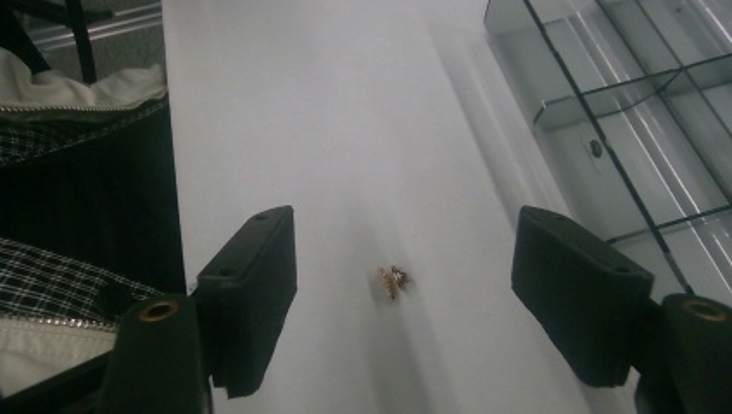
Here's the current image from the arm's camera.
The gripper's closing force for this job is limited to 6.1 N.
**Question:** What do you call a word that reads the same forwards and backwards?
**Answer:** A palindrome.

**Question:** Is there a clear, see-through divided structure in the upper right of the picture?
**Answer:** Yes, there is.

**Question:** Between the white table seen at 328,130 and point 615,230, which is at greater depth? Reply in plain English.
**Answer:** Of the white table seen at 328,130 and point 615,230, the more remote from the camera is the white table seen at 328,130.

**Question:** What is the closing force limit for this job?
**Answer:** The closing force limit is 6.1 N.

**Question:** how far between point 180,168 and the white table seen at 328,130
Give it in centimeters. Reply in plain English.
**Answer:** Taking depth into account, point 180,168 and the white table seen at 328,130 are 7.3 cm apart.

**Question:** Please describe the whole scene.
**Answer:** Two black gripper fingers reach in over a white surface with a small gold-coloured item lying between them. A clear divided structure stands on the right, and dark and light clothing with a checked pattern is on the left.

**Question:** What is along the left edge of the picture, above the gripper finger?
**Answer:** It is clothing in dark and light fabric, with a black-and-white checked pattern and a zipper.

